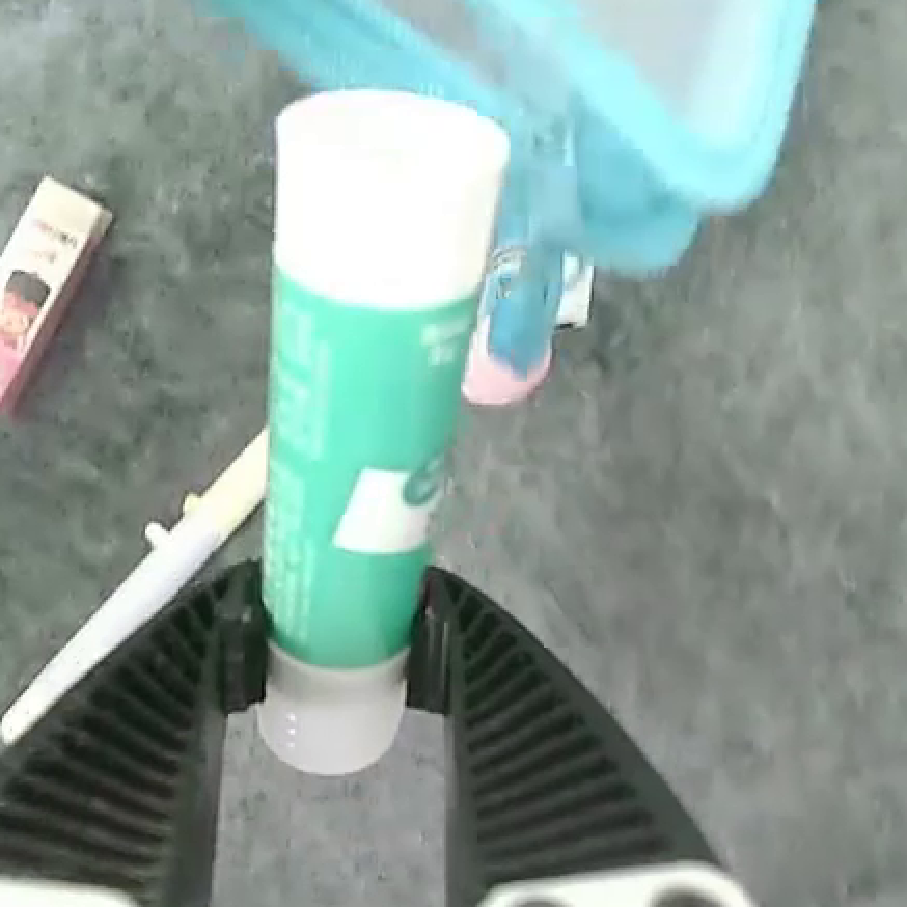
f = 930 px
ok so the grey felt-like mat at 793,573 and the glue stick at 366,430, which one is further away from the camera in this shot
The grey felt-like mat
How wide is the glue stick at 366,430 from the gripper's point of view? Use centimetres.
2.1cm
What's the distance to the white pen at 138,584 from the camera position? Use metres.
0.239m
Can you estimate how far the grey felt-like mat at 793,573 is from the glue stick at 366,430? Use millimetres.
199mm
